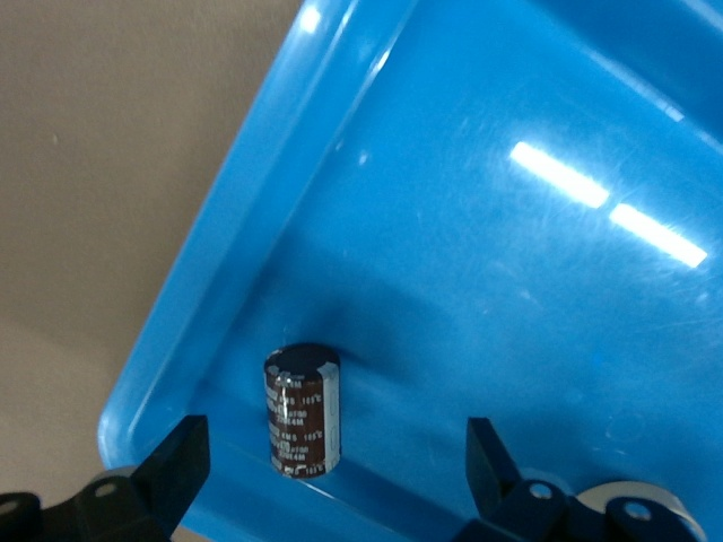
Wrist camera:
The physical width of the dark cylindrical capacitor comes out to 2.7 centimeters.
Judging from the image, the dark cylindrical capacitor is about 5.1 centimeters long.
